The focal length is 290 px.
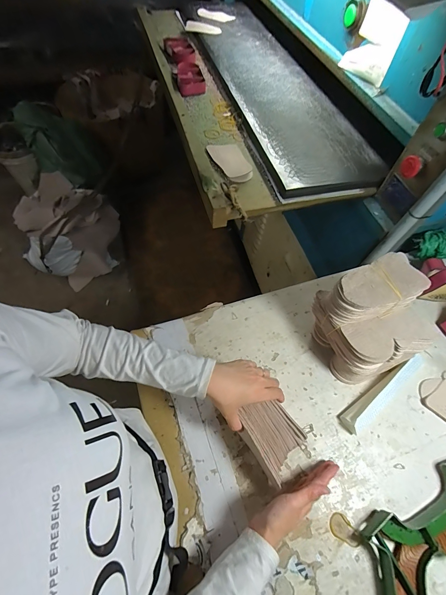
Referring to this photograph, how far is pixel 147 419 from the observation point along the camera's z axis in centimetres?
50.7

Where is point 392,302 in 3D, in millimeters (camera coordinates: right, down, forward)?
(269, 9, 459)

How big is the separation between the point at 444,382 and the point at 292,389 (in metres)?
0.30

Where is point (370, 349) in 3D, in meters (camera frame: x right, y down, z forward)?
(0.237, 0.085, 0.465)

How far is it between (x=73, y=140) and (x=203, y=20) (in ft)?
2.64

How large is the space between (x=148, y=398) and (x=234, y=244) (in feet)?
4.19

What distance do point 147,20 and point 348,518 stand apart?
5.174 ft

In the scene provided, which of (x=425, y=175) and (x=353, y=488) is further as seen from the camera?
(x=425, y=175)

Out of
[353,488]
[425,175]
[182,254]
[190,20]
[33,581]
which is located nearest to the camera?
[33,581]

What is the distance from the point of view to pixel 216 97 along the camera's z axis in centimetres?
85.9

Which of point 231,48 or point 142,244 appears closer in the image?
point 231,48

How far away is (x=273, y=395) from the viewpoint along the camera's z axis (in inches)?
17.17

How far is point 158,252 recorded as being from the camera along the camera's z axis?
167.9cm

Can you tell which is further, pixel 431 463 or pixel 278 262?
pixel 278 262

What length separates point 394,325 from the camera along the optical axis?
0.49m

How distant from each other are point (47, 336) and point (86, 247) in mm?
1373

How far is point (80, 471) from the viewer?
0.693 ft

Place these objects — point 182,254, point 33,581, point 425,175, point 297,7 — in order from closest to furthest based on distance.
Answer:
point 33,581 → point 425,175 → point 297,7 → point 182,254

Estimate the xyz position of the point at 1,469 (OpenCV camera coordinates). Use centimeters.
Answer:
(-13.2, 10.2, 17.2)

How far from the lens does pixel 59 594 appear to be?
0.560 ft

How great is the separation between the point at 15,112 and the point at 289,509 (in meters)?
2.28

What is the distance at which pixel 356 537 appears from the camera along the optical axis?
43.4 cm

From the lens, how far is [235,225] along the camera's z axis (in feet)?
5.73
